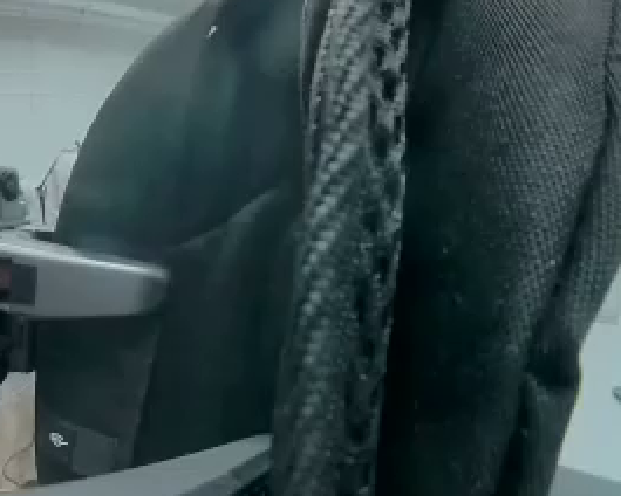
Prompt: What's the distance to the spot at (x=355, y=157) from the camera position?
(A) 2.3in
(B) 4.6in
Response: A

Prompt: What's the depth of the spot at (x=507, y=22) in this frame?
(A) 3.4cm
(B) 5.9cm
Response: B

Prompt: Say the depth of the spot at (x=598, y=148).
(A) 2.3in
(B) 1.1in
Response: A

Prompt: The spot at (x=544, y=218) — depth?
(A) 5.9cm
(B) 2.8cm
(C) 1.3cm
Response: A

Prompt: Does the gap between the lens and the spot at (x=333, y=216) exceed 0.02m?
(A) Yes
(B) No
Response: A

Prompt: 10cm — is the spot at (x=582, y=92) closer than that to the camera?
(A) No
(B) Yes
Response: B

